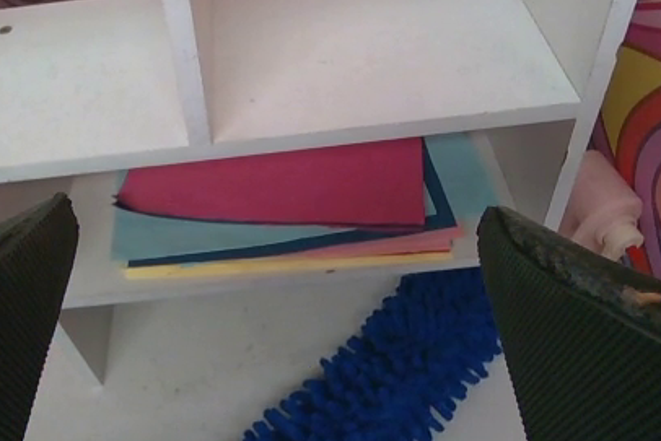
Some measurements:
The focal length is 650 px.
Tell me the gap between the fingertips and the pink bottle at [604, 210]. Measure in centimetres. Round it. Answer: 43 cm.
